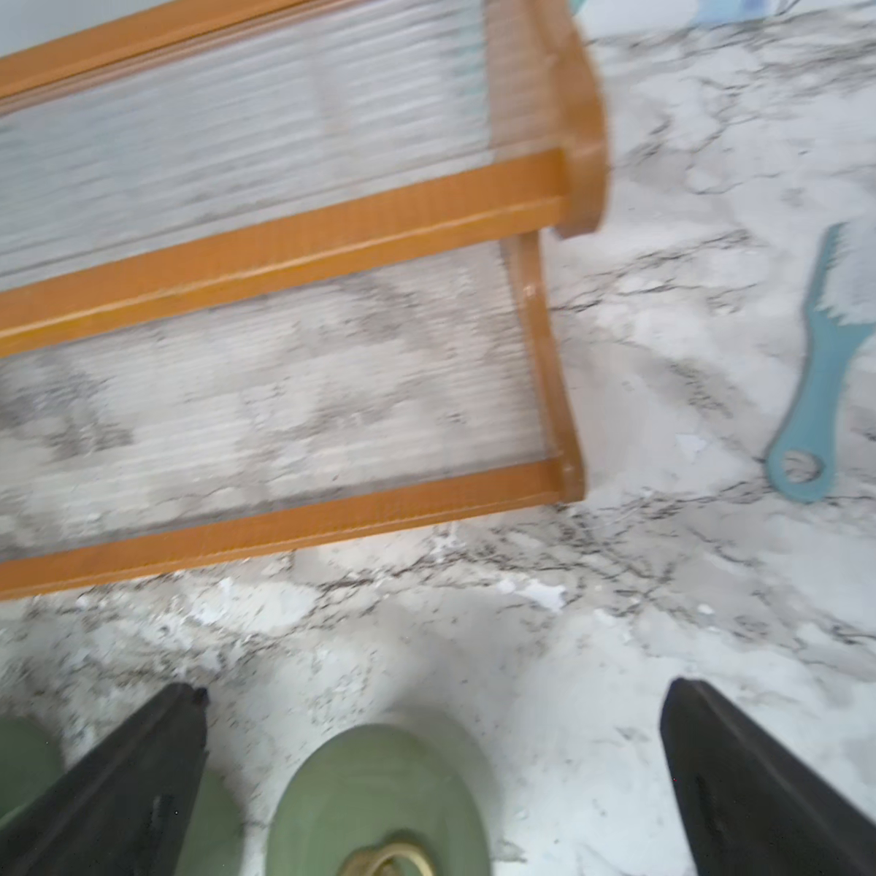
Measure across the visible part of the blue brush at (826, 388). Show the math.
True span ≈ 15.7 cm
Endpoints: (795, 500), (874, 221)
Span in the image = sqrt((874 - 795)^2 + (500 - 221)^2) = 290 px
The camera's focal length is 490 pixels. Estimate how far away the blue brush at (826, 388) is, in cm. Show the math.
Depth = focal length * true span / span in the image = 490 * 15.7 / 290 = 26.5 cm
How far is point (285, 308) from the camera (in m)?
0.334
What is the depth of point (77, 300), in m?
0.150
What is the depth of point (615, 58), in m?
0.368
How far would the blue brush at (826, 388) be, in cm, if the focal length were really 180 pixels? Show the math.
Depth = focal length * true span / span in the image = 180 * 15.7 / 290 = 9.7 cm
